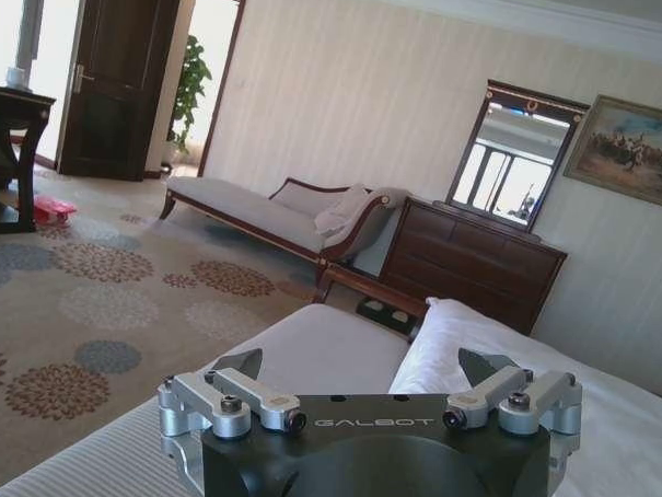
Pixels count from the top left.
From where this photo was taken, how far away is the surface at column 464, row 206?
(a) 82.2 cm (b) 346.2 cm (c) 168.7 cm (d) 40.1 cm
b
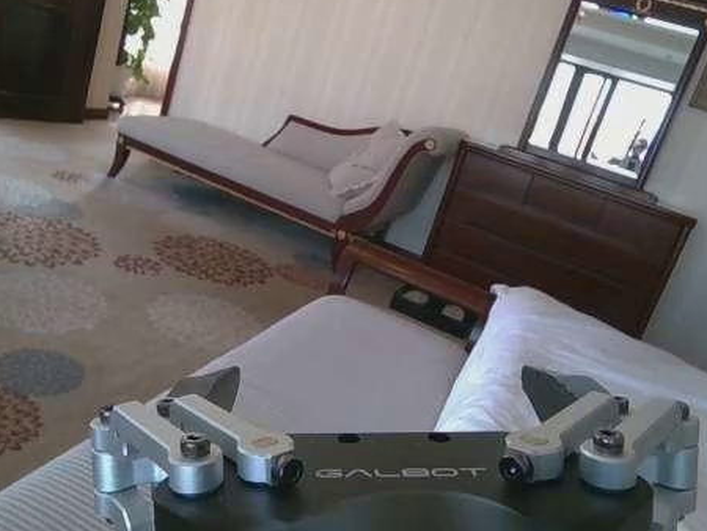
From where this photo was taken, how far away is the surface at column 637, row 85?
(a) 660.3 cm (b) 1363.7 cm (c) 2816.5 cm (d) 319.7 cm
d
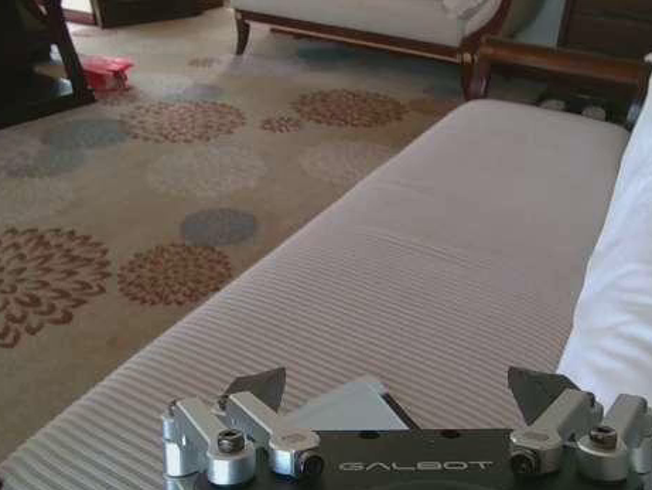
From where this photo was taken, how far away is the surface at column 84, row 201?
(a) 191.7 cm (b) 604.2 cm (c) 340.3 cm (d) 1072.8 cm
a
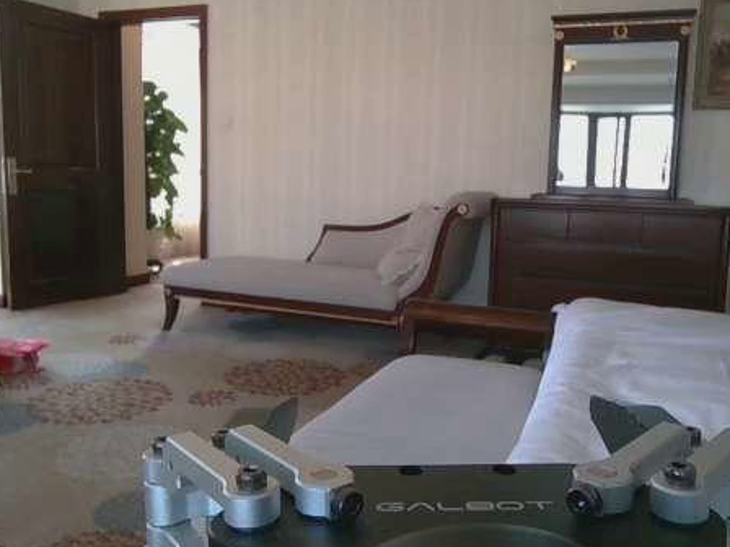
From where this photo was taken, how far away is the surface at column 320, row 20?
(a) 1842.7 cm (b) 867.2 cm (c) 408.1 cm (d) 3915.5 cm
c
